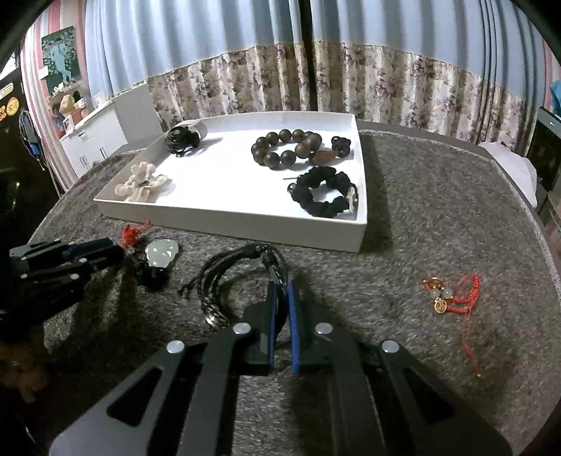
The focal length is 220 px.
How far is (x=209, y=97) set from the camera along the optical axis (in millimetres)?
1310

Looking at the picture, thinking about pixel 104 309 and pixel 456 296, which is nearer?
pixel 456 296

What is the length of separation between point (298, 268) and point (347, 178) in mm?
101

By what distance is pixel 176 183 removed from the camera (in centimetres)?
26.1

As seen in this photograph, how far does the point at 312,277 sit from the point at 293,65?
4.563 feet

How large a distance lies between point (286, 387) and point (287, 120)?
0.351m

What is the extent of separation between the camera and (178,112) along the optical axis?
1.369 m

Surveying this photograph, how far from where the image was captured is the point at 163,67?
108.5 cm

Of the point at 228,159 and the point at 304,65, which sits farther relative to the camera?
the point at 304,65

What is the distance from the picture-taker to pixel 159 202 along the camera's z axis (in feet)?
0.779

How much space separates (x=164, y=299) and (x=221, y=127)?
1.056 feet

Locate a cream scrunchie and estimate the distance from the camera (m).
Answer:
[143, 182], 0.243 m

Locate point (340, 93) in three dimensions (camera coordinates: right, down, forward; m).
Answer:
(0.375, -0.880, 1.148)

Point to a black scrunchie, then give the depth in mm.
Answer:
(323, 193), 213 mm

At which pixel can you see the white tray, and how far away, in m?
[228, 224], 0.173 m

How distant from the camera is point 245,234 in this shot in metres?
0.177

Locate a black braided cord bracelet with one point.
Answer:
(245, 251)

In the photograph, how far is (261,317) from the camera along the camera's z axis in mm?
87

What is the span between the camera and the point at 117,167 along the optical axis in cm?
35.6

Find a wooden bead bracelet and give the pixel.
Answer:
(284, 147)

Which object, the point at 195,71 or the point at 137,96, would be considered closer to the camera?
the point at 137,96

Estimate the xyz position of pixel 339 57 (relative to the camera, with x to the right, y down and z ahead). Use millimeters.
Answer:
(352, -1063, 970)
